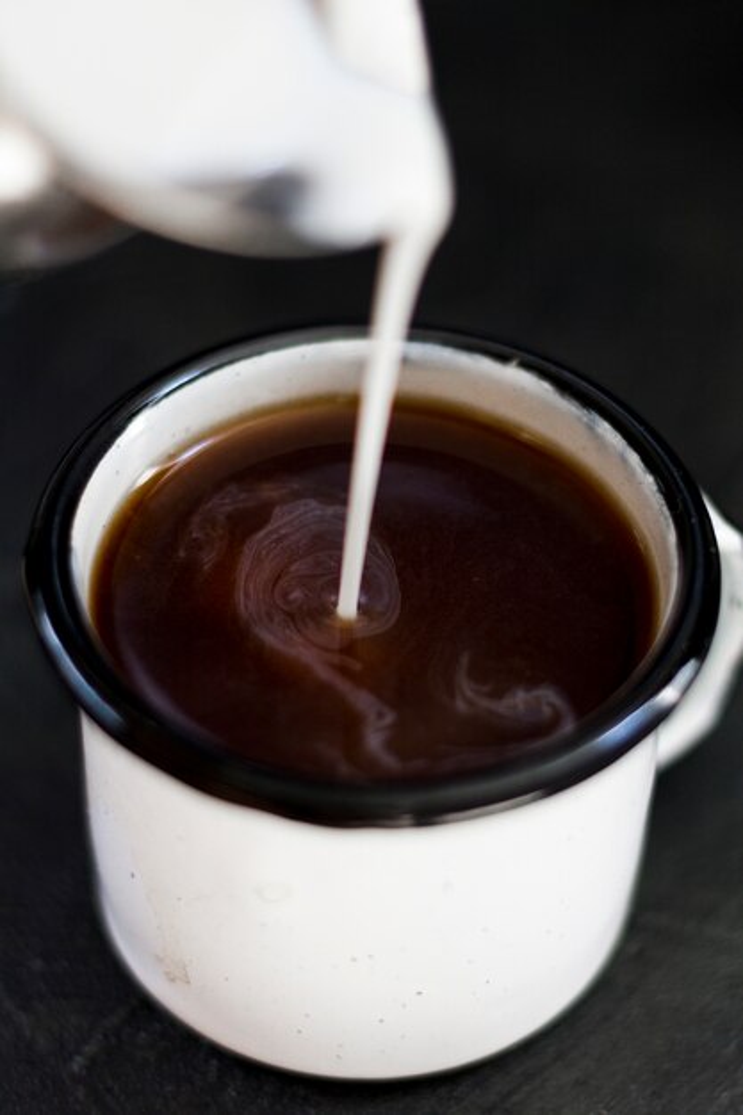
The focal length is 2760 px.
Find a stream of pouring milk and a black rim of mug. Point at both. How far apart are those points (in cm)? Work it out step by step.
Stream of pouring milk: at (380, 398), depth ≈ 36.0 cm
Black rim of mug: at (408, 793), depth ≈ 33.2 cm
Gap across the image ≈ 4.9 cm
Depth gap = 36.0 - 33.2 = 2.8 cm
Total distance = √(gap across the image² + depth gap²) = √(4.9² + 2.8²) = 5.6 cm
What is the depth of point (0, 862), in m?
0.41
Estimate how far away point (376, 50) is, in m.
0.35
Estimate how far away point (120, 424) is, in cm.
37.5
